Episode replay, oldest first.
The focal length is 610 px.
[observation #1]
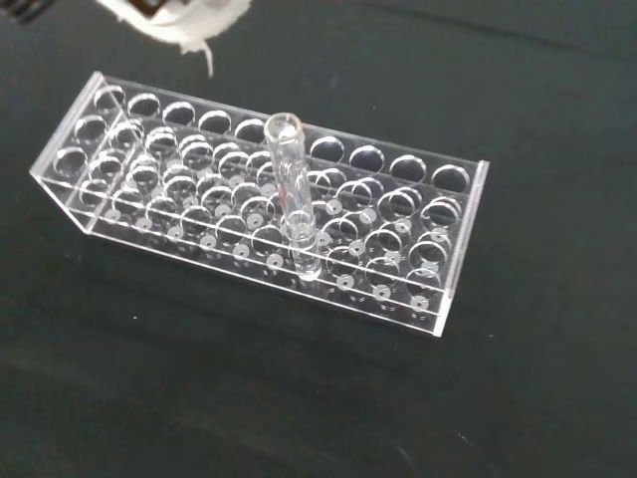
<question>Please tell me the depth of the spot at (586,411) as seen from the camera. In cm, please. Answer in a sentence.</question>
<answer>Looking through the camera, the spot at (586,411) is about 34.1 centimetres away.</answer>
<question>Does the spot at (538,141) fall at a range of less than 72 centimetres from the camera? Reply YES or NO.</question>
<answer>YES</answer>
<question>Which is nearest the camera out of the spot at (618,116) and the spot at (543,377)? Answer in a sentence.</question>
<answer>Between the spot at (543,377) and the spot at (618,116), the nearer to the camera turns out to be the spot at (543,377).</answer>
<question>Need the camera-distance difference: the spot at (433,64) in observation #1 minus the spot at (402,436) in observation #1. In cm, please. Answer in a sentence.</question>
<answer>How much farther the spot at (433,64) in observation #1 is than the spot at (402,436) in observation #1 from the camera: 12.1 centimetres.</answer>
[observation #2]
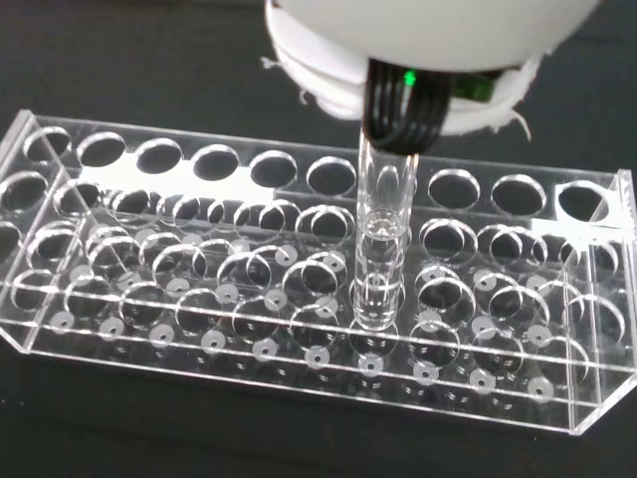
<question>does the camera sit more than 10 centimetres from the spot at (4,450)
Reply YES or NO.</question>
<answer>YES</answer>
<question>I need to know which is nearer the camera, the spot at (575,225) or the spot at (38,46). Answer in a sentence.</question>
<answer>The spot at (575,225) and the spot at (38,46) differ in depth, and the closer of them is the spot at (575,225).</answer>
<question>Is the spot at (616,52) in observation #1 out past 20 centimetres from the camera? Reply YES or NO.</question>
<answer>YES</answer>
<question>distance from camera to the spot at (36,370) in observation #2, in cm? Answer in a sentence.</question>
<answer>The spot at (36,370) in observation #2 sits 27.4 centimetres from the camera.</answer>
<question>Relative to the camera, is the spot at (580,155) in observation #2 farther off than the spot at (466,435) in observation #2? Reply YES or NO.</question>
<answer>YES</answer>
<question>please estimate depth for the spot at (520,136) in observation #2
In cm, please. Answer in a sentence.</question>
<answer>The spot at (520,136) in observation #2 appears at a camera distance of 34.2 centimetres.</answer>
